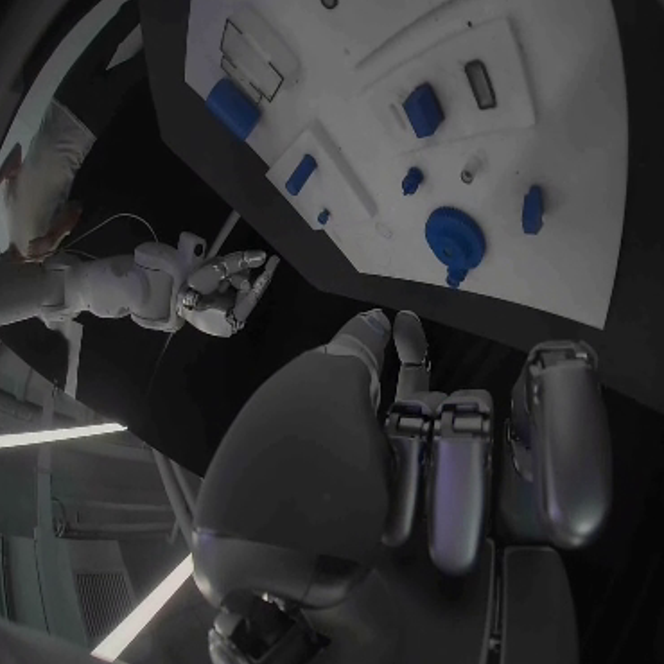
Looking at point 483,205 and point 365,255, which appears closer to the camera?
point 483,205

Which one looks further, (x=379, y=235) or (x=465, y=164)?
(x=379, y=235)

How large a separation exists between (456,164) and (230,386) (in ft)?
3.959

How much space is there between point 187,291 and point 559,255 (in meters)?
0.441

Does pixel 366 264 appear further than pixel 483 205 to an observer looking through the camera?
Yes

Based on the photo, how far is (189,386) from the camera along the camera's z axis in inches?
43.98

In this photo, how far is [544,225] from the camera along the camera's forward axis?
0.129 metres

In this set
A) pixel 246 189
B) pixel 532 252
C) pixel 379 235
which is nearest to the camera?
pixel 532 252

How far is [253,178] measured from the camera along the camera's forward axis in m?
0.428

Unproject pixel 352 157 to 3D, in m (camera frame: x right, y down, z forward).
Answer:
(0.017, -0.141, 0.225)

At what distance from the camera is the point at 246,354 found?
3.802ft

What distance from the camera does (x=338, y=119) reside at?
19.4 centimetres

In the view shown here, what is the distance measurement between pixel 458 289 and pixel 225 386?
1.138m

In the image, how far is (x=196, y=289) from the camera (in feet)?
1.132

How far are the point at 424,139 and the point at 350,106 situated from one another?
0.066m

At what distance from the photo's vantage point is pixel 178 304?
344 mm

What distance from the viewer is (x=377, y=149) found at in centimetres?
19.3

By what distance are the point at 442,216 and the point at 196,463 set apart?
1429 mm

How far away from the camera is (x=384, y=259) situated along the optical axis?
35.5 centimetres

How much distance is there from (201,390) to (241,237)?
676 millimetres

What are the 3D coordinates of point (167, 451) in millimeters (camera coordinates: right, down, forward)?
(-918, 485, 1123)

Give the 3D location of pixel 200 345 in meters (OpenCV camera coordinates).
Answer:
(-0.643, 0.038, 1.112)

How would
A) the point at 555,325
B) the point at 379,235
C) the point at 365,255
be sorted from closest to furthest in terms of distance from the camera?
the point at 555,325 < the point at 379,235 < the point at 365,255
